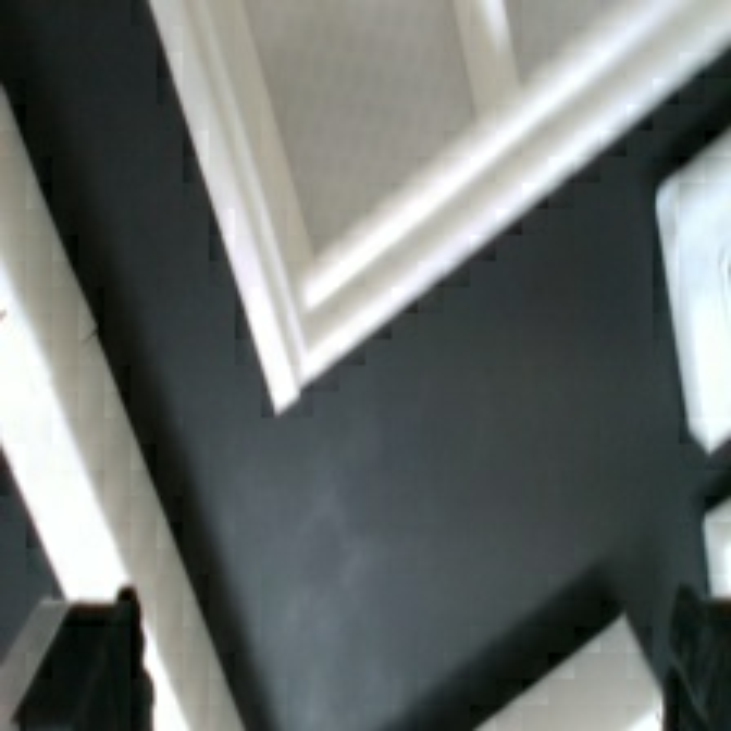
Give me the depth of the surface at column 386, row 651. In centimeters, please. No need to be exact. The camera is 21 centimeters from the surface at column 386, row 651.
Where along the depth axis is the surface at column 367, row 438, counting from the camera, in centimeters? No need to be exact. About 19 centimeters.
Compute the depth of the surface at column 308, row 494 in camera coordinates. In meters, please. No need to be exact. Estimated at 0.20 meters.
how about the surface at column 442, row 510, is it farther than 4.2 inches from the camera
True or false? true
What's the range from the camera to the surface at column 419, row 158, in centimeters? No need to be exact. Estimated at 18 centimeters.
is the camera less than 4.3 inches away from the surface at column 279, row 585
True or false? false
